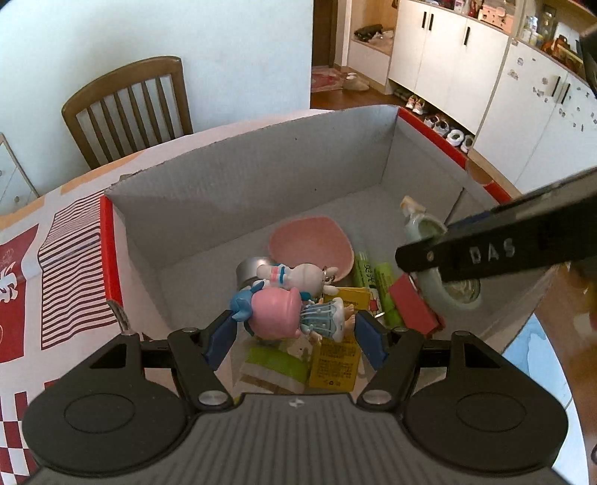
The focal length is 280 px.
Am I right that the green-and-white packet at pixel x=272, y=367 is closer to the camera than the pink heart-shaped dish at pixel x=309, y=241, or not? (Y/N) Y.
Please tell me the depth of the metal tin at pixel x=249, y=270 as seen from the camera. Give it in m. Somewhere near 0.214 metres.
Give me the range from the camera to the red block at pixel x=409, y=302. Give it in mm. Close to 196 millimetres.
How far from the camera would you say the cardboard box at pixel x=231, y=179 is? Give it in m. Roughly 0.221 metres.
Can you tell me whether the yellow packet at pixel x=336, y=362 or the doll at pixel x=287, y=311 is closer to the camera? The doll is nearer.
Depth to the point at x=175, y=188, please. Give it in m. Somewhere near 0.199 metres.
